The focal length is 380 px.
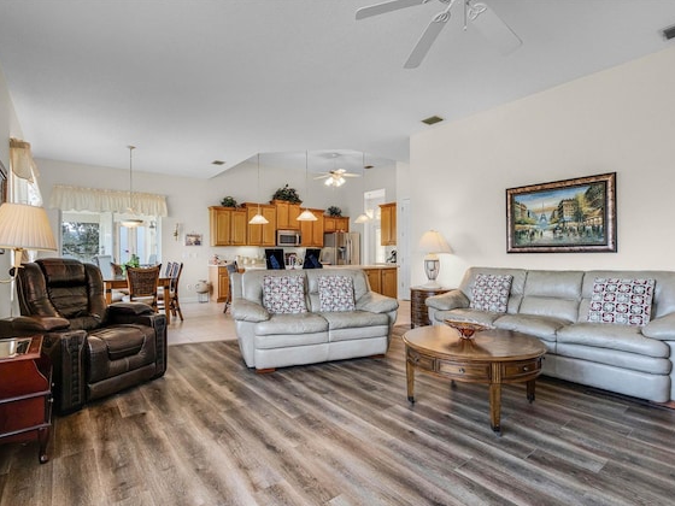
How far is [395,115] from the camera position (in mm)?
4797

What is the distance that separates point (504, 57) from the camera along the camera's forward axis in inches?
134

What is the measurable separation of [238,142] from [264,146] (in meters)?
0.42

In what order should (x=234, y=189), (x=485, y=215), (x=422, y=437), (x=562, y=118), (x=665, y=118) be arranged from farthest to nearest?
(x=234, y=189) → (x=485, y=215) → (x=562, y=118) → (x=665, y=118) → (x=422, y=437)

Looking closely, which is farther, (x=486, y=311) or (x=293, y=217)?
(x=293, y=217)

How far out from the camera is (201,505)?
171 cm

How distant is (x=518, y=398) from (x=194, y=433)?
91.7 inches

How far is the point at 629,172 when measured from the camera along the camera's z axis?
3600 mm

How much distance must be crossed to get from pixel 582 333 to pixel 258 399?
2.60m

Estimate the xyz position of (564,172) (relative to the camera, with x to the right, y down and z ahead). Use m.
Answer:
(2.45, -0.86, 4.07)

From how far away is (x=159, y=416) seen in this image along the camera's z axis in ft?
8.72

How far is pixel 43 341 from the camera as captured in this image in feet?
8.51

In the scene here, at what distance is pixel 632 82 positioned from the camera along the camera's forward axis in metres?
3.56

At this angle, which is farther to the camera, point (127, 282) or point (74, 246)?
point (74, 246)

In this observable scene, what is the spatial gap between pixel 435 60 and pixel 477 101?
1.25 m

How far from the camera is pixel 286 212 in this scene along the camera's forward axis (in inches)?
361

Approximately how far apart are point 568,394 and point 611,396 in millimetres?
303

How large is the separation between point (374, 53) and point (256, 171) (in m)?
6.15

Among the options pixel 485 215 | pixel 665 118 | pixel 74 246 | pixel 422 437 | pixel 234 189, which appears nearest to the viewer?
pixel 422 437

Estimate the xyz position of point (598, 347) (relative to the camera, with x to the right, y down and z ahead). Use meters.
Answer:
(2.02, 0.73, 2.92)

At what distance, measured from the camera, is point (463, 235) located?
5.09m

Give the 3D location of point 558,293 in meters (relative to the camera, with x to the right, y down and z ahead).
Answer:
(2.19, 0.40, 3.75)
